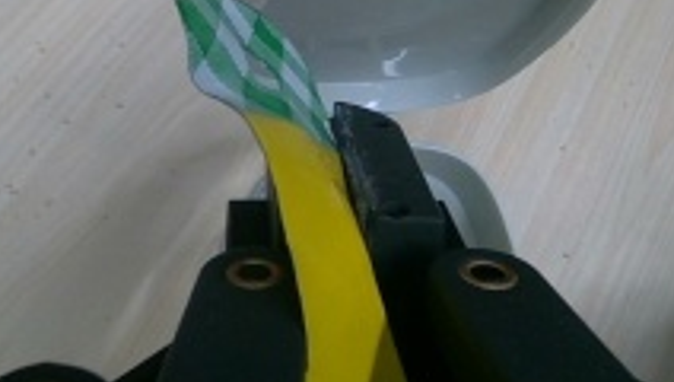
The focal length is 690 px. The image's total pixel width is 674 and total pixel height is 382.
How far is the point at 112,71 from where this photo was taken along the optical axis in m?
0.278

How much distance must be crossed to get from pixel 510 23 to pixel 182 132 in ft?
0.508

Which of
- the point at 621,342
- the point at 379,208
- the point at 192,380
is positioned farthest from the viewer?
the point at 621,342

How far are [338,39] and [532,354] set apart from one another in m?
0.115

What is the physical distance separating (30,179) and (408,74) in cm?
15.9

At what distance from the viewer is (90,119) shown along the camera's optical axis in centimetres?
27.1

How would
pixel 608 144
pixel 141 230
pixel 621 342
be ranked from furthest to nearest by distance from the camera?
pixel 608 144 → pixel 621 342 → pixel 141 230

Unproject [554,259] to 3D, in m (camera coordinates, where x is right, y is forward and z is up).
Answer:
(0.092, 0.311, -0.028)

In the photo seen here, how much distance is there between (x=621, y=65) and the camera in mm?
345

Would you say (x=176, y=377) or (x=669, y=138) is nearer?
(x=176, y=377)

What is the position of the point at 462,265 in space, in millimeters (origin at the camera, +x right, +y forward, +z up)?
(13, 77, -8)

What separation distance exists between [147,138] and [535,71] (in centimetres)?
18.2

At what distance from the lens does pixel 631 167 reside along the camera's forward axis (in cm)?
33.3

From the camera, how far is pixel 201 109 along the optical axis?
284 mm

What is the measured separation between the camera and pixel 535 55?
0.169 meters

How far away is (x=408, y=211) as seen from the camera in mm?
85

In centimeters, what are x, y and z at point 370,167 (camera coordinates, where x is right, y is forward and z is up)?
(0.4, 9.3, 0.3)

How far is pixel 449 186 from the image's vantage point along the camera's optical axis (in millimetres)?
200

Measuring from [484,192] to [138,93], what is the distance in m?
0.154

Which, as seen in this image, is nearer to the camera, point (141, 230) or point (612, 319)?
point (141, 230)

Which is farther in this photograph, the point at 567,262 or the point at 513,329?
the point at 567,262

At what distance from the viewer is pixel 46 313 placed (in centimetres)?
25.0
